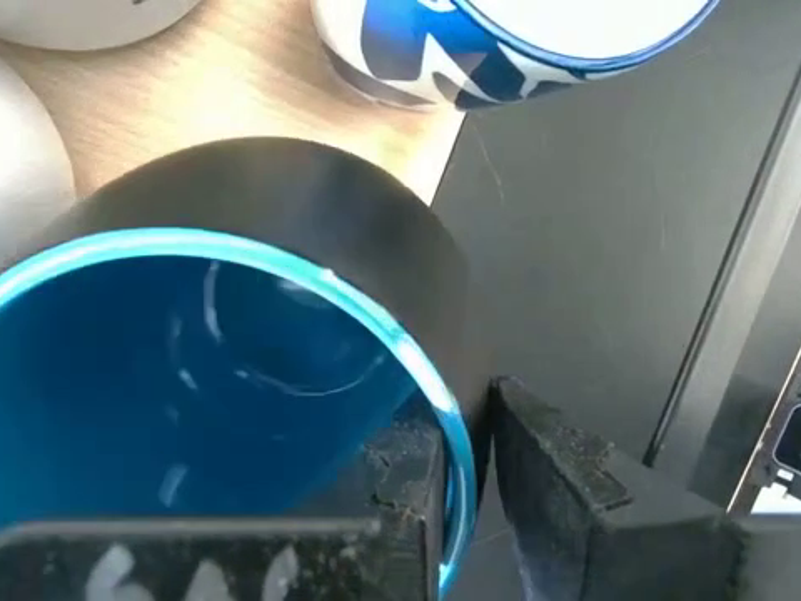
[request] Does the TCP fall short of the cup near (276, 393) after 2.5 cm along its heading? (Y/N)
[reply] Y
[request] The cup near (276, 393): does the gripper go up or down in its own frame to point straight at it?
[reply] Down
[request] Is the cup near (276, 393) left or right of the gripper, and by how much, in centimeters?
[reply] Left 5.6 cm
